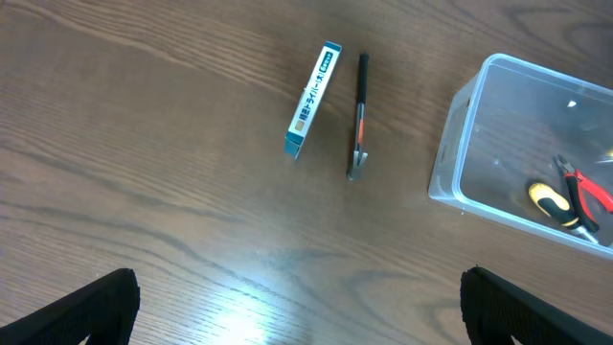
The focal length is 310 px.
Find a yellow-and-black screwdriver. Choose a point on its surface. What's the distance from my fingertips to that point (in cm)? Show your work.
Where the fingertips would meet: at (305, 283), depth ≈ 9.5 cm
Yellow-and-black screwdriver: at (550, 201), depth ≈ 41.9 cm
Forward = object depth - fingertip depth = 41.9 - 9.5 = 32.4 cm
Right of the fingertips ≈ 33.0 cm
Down from the fingertips ≈ 0.5 cm
Straight-line distance = sqrt(forward^2 + right^2 + down^2) = sqrt(32.4^2 + 33.0^2 + 0.5^2) = 46.2 cm
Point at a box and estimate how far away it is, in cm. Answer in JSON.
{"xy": [311, 96], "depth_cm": 36.6}
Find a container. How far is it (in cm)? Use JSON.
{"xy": [531, 114], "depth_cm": 45.5}
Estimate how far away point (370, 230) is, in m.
0.422
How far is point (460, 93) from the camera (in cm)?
42.6
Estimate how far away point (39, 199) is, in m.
0.405
